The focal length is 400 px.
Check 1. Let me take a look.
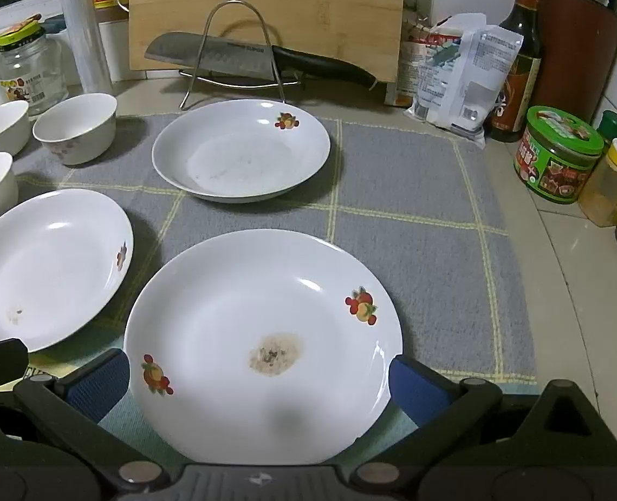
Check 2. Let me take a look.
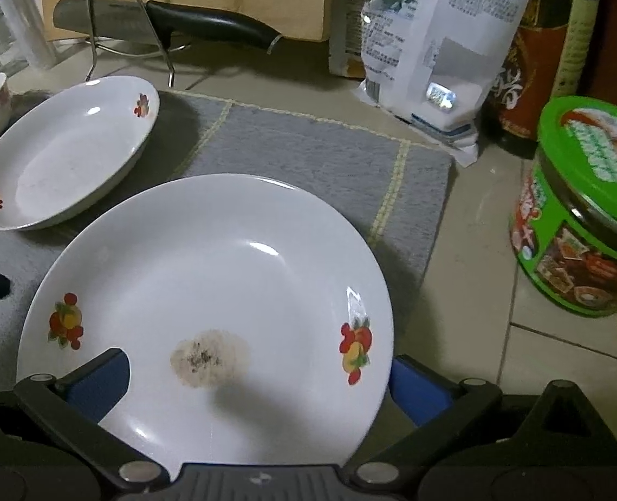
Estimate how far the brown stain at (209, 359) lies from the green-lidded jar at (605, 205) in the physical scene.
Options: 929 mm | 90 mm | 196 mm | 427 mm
196 mm
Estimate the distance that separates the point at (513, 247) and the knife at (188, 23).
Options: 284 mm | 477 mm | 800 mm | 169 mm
284 mm
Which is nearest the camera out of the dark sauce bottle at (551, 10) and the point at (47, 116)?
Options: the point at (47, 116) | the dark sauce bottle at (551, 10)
the dark sauce bottle at (551, 10)
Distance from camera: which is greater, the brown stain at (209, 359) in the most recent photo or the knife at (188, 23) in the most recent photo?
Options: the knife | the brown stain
the knife
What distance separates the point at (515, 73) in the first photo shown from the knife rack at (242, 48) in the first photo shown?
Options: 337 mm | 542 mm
337 mm
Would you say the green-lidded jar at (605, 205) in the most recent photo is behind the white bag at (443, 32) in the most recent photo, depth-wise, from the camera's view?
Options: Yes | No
No
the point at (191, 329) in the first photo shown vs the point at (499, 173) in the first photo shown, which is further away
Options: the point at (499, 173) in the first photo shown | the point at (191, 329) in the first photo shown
the point at (499, 173) in the first photo shown
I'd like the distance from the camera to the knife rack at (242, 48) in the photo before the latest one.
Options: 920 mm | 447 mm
447 mm
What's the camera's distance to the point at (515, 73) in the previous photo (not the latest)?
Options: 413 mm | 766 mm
413 mm
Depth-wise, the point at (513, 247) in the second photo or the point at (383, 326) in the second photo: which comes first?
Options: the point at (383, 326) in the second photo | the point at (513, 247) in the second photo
the point at (383, 326) in the second photo
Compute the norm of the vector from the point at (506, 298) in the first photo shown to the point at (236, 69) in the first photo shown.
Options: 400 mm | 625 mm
400 mm
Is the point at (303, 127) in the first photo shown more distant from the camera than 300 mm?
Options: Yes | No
Yes
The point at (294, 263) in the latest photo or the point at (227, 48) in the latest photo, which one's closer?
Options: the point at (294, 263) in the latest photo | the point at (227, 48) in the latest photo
the point at (294, 263) in the latest photo
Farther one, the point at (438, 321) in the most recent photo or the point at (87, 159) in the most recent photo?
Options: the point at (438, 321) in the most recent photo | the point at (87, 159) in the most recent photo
the point at (87, 159) in the most recent photo
